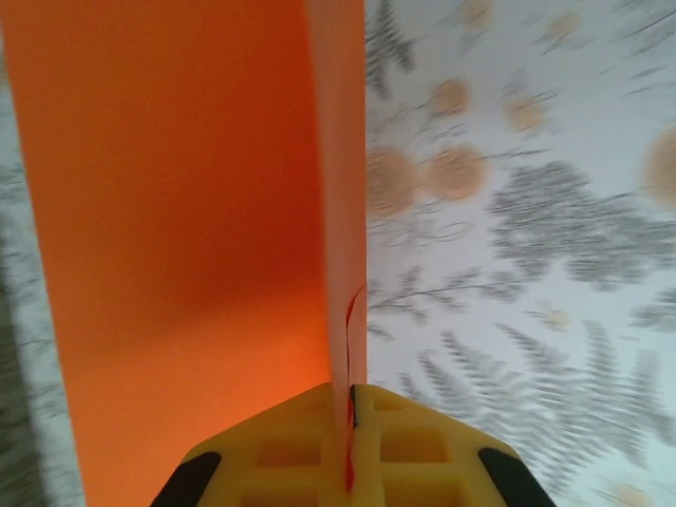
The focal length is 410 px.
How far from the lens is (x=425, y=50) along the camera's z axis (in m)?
0.215

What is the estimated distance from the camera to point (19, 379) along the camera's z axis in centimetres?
38.6

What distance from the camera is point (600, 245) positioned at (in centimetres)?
19.9

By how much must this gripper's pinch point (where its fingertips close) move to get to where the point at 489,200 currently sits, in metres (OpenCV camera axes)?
(0.075, -0.063, 0.121)

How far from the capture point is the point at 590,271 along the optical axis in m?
0.202

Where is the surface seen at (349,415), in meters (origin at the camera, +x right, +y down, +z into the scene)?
(0.001, 0.029, 0.075)

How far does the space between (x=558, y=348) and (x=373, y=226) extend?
117 mm

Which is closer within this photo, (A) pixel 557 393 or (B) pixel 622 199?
(B) pixel 622 199

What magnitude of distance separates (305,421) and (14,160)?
0.398m

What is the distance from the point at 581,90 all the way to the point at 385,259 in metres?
0.128

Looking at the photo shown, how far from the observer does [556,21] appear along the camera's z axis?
193mm

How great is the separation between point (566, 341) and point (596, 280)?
3.5cm

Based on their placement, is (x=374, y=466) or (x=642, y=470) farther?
(x=642, y=470)

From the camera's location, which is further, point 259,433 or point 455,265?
point 455,265

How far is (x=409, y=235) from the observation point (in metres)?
0.232

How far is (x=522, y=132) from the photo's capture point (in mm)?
204

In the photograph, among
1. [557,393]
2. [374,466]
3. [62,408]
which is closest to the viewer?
[374,466]

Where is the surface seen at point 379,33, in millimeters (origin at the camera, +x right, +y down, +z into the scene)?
(21, -120, 222)

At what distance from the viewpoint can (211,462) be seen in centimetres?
6.2

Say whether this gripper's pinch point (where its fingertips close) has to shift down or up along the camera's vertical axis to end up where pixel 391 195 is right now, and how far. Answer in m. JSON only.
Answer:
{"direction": "up", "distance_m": 0.067}

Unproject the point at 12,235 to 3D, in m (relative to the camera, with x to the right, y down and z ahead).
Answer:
(-0.291, -0.017, 0.359)

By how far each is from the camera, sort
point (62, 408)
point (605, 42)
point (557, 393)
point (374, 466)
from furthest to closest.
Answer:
point (62, 408)
point (557, 393)
point (605, 42)
point (374, 466)

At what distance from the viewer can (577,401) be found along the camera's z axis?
0.696 ft

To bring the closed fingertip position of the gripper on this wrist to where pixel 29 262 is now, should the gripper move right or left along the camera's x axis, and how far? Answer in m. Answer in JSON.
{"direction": "left", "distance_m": 0.275}

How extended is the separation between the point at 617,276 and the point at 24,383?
1.584 ft

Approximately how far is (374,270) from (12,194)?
1.079 feet

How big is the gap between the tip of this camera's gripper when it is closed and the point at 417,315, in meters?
0.149
